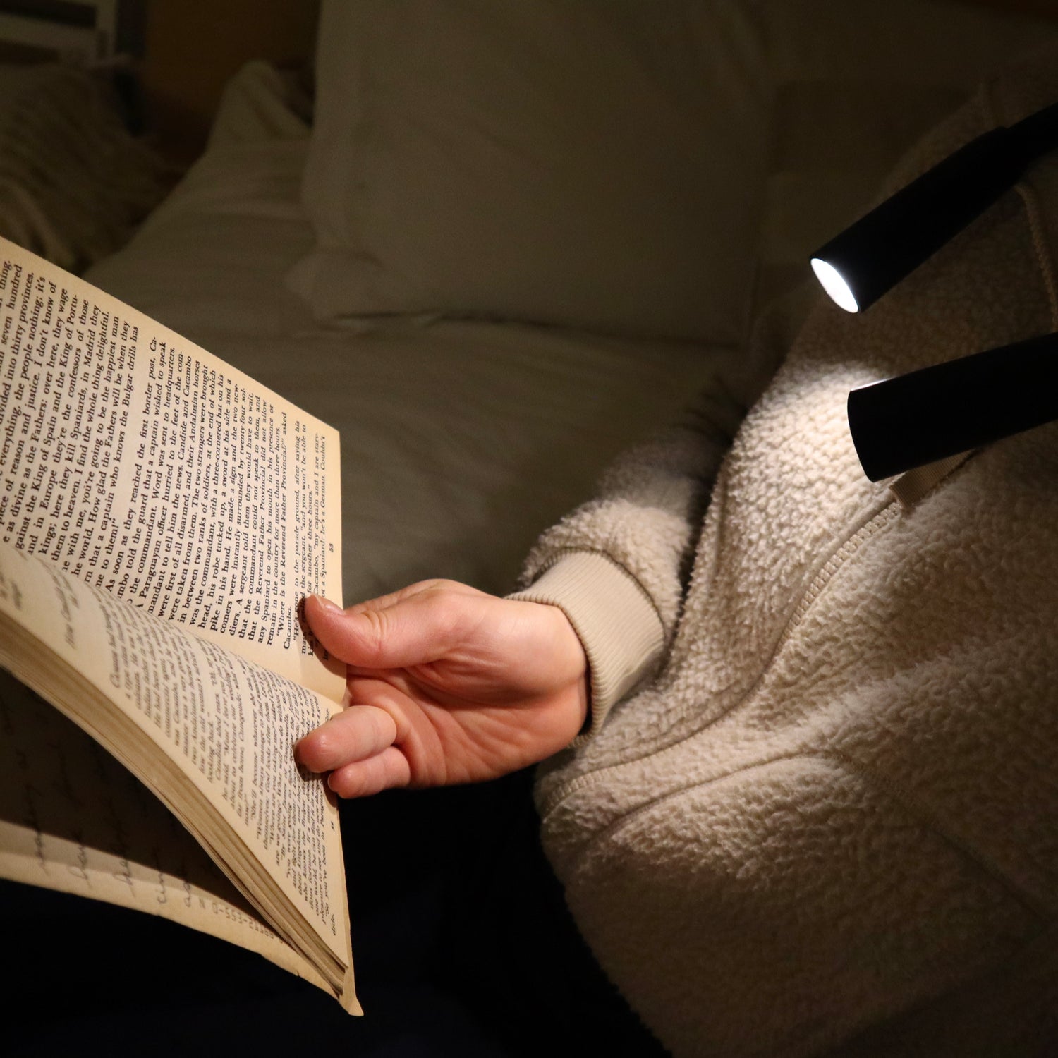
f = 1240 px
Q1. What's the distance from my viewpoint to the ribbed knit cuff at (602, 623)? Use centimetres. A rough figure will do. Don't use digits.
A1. sixty-nine centimetres

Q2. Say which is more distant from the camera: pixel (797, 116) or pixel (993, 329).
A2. pixel (797, 116)

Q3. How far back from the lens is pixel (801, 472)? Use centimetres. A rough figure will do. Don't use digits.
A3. sixty-six centimetres

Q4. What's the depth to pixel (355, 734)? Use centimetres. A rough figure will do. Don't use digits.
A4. fifty-nine centimetres

